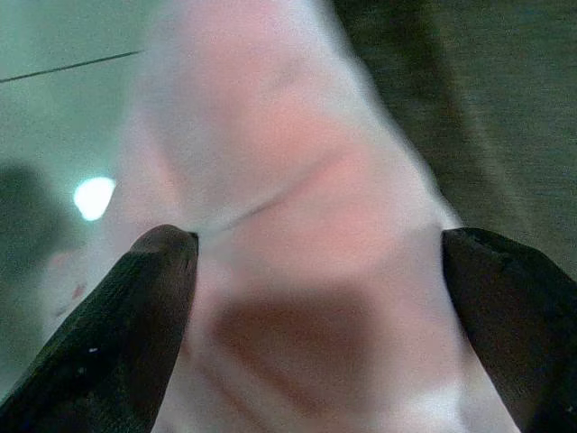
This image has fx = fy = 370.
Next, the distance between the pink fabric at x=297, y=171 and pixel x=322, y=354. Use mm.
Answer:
That's roughly 44 millimetres.
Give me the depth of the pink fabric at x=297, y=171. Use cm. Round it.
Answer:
9 centimetres.
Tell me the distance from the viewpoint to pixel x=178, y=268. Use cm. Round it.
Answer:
About 8 centimetres from the camera.
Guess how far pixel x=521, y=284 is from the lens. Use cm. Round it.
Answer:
It's roughly 7 centimetres from the lens.
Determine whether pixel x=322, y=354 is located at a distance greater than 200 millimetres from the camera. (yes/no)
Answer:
no
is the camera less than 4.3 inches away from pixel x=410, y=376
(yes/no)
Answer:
yes
